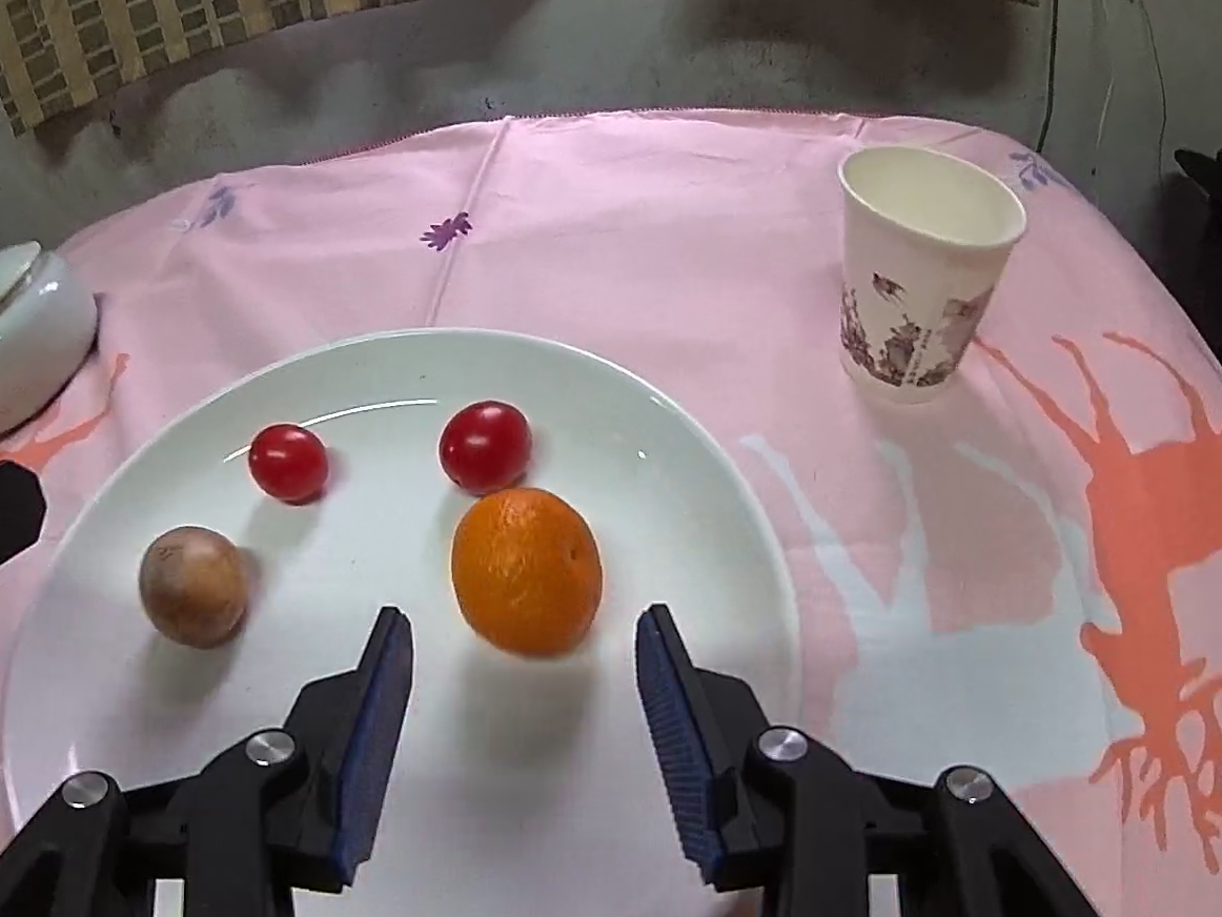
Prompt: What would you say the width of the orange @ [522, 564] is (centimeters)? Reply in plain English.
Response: That'd be about 4.1 cm.

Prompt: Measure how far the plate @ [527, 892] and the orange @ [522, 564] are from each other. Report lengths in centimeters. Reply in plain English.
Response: That's roughly 8.7 cm.

